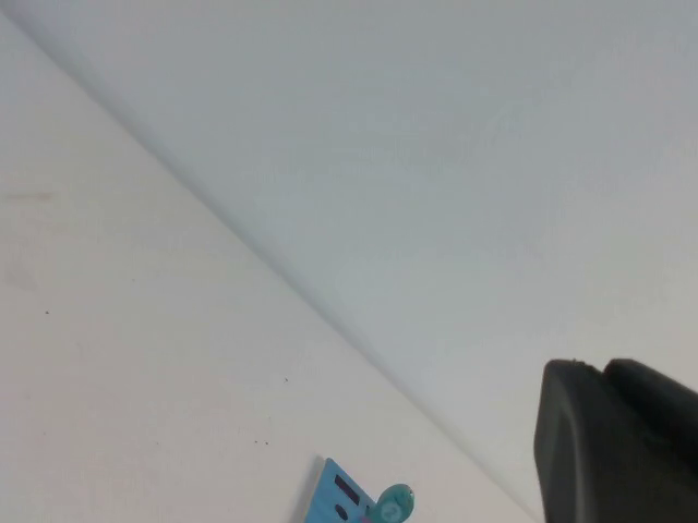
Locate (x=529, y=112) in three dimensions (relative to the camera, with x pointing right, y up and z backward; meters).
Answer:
(0.154, 0.135, -0.577)

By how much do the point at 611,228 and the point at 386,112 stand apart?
0.766 ft

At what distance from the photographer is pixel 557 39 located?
0.55 m

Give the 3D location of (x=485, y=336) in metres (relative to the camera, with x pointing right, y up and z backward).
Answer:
(0.138, -0.070, -0.679)

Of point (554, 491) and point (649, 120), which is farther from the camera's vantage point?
point (649, 120)

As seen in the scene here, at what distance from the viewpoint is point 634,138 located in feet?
1.90

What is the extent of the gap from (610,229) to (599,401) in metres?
0.56

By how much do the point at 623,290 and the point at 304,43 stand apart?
0.38 m

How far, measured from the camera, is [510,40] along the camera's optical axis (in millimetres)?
554

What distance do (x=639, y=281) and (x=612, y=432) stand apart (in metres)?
0.60

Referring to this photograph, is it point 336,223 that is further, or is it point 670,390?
point 336,223

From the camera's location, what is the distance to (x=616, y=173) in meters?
0.59

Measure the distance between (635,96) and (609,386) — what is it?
1.739 ft

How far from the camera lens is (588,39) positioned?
54.9 cm

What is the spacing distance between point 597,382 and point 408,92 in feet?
1.67

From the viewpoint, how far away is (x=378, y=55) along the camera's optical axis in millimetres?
570

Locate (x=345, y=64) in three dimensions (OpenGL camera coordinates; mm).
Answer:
(-5, 176, -576)

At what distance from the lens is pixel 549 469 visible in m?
0.11

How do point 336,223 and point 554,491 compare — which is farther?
point 336,223

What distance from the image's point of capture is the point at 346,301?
0.67 m

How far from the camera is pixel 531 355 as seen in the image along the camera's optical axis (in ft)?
2.24
